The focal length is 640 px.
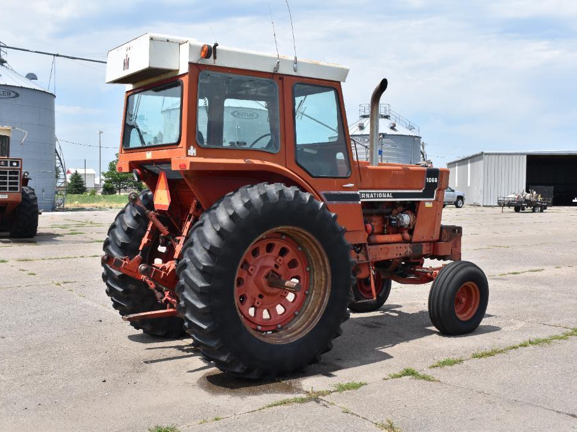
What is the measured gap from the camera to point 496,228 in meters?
23.5

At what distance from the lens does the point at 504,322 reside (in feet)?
23.6

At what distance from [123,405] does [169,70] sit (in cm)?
264

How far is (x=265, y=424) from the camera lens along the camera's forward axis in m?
4.08

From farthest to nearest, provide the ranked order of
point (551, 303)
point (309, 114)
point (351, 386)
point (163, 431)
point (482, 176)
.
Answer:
point (482, 176) → point (551, 303) → point (309, 114) → point (351, 386) → point (163, 431)

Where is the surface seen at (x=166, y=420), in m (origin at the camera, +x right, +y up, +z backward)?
(-0.79, -1.33, -4.16)

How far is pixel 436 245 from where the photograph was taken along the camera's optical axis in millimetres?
7244

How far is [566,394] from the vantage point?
4722 mm

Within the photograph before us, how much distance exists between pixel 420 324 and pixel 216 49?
381cm

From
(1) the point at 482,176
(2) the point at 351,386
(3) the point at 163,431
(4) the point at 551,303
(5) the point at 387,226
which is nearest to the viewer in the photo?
(3) the point at 163,431

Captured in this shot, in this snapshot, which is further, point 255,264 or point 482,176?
point 482,176

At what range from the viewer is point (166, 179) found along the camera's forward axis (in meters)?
5.51

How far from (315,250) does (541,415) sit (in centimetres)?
205

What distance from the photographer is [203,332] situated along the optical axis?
4654 mm

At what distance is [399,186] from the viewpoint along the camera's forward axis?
670 centimetres

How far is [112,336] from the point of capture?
647 centimetres

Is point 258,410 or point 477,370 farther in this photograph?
point 477,370

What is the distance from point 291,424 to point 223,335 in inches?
35.4

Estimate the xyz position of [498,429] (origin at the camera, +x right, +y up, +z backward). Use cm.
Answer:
(132, -134, -405)

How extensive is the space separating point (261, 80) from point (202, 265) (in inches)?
70.4

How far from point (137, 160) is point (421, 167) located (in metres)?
3.08

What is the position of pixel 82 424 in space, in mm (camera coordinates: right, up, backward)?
(-1326, -1338, -4099)

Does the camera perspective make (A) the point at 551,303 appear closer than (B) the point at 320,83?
No
